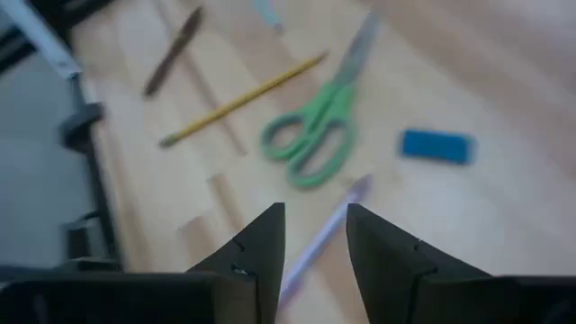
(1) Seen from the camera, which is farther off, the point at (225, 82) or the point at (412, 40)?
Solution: The point at (225, 82).
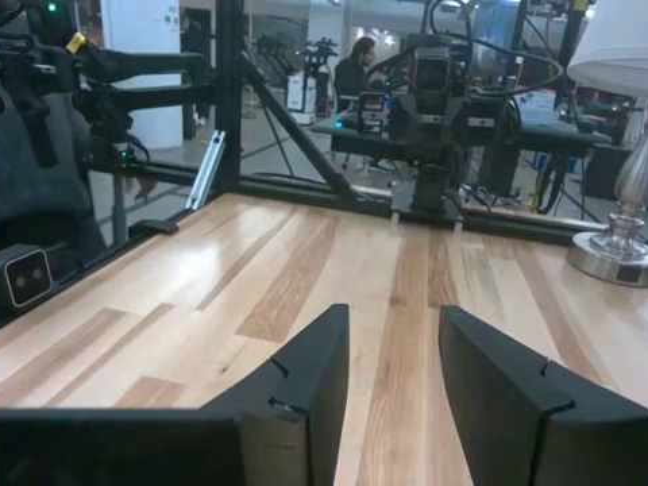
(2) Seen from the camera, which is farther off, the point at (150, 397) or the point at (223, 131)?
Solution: The point at (223, 131).
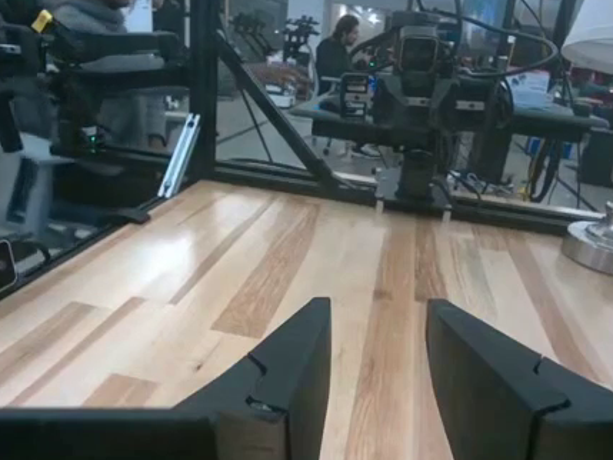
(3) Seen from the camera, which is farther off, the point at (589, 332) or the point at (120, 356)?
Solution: The point at (589, 332).
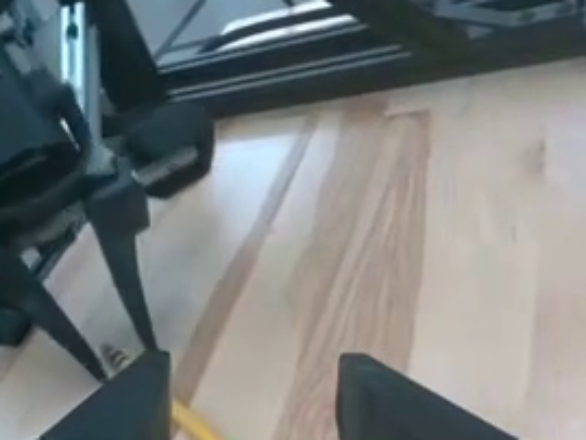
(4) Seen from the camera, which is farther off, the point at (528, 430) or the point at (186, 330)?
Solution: The point at (186, 330).
